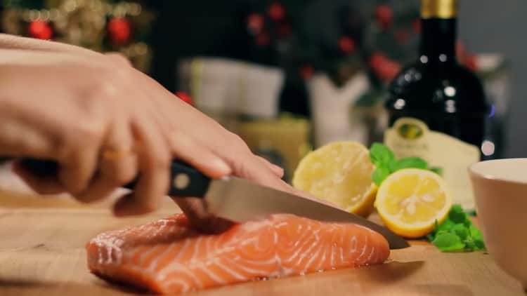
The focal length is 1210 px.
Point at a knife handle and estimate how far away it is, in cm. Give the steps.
Pixel: (178, 177)
Edges: (22, 164), (209, 184)
Size in pixels = √((209 - 22)² + (184 - 164)²) = 188 px
Physical size ≈ 10.9 cm
Distance from the camera = focal length × physical size / size in pixels = 1210 × 10.9 / 188 = 70.2 cm
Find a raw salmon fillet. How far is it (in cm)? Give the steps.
Pixel: (230, 252)
Edges: (88, 260), (388, 245)
Size in pixels = √((388 - 88)² + (260 - 245)²) = 300 px
Physical size ≈ 18.3 cm
Distance from the camera = focal length × physical size / size in pixels = 1210 × 18.3 / 300 = 73.8 cm
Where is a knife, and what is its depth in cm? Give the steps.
Pixel: (244, 198)
Edges: (24, 158), (407, 243)
Size in pixels = √((407 - 24)² + (243 - 158)²) = 392 px
Physical size ≈ 23.7 cm
Distance from the camera = focal length × physical size / size in pixels = 1210 × 23.7 / 392 = 73.2 cm
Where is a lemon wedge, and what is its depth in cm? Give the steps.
Pixel: (339, 176)
Edges: (301, 160), (375, 192)
Size in pixels = √((375 - 301)² + (192 - 160)²) = 81 px
Physical size ≈ 6.0 cm
Distance from the camera = focal length × physical size / size in pixels = 1210 × 6.0 / 81 = 89.6 cm
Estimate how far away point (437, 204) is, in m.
0.84
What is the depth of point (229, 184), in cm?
71.7
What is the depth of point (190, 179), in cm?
70.3
